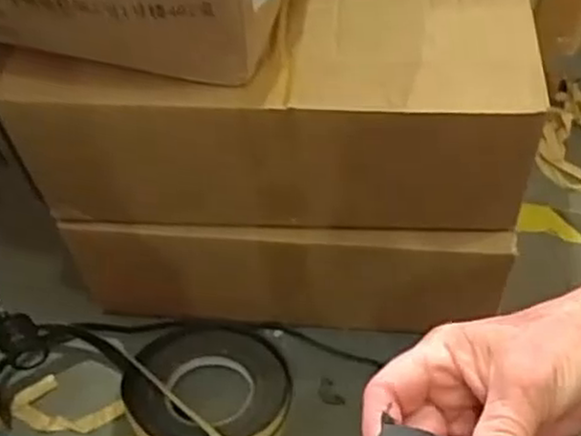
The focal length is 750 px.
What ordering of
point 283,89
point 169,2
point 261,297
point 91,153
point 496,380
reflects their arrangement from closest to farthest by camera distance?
point 496,380 < point 169,2 < point 283,89 < point 91,153 < point 261,297

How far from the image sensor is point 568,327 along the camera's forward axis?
315mm

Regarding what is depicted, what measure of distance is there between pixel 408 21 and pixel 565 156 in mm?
425

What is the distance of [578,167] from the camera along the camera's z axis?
3.117 feet

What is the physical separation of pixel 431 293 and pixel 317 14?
29.3cm

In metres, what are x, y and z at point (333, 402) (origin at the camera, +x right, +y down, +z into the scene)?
(0.045, 0.189, 0.778)

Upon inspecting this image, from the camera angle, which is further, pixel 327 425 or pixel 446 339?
pixel 327 425

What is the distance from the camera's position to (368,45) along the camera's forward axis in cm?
63.0

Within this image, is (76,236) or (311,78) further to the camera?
(76,236)

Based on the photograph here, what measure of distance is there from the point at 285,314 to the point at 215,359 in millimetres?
87

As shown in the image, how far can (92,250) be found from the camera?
29.54 inches

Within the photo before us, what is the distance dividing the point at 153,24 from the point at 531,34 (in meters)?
0.308

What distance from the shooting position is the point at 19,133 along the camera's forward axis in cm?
67.3

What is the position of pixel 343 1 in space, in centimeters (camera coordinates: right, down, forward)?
(4.8, -19.5, 66.5)

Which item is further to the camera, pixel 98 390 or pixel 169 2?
pixel 98 390

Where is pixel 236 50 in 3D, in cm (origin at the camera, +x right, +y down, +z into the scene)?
(-4.0, -12.6, 56.4)

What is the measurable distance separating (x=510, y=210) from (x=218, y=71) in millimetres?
298

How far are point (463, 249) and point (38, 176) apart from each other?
396 millimetres

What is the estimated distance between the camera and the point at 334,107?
1.891 ft

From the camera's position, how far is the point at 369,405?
0.315m

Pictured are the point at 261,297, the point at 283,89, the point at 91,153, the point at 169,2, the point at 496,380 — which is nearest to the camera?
the point at 496,380

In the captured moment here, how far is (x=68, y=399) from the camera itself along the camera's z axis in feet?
2.661

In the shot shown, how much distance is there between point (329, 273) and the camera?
731 mm
